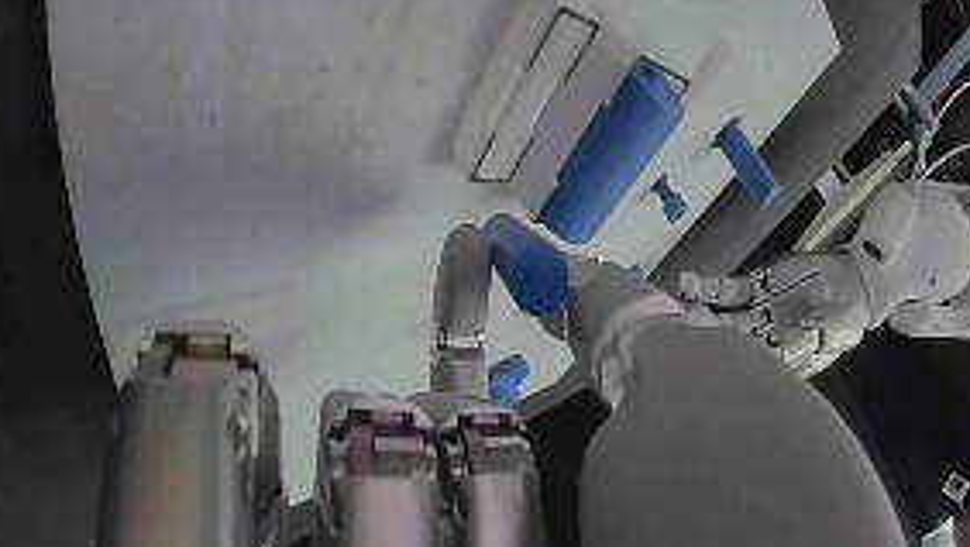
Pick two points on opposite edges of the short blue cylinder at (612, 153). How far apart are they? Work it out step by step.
Actual size: about 2.2 cm
Edges: (585, 134), (638, 173)
Size in the image = sqrt((638 - 585)^2 + (173 - 134)^2) = 66 px
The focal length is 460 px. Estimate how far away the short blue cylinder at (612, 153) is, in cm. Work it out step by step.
Depth = focal length * actual size / size in the image = 460 * 2.2 / 66 = 15.3 cm
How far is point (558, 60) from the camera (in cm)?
12.7
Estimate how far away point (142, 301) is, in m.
0.103
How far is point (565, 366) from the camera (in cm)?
48.2
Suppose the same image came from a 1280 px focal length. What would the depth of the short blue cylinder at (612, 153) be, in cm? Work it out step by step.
Depth = focal length * actual size / size in the image = 1280 * 2.2 / 66 = 42.7 cm
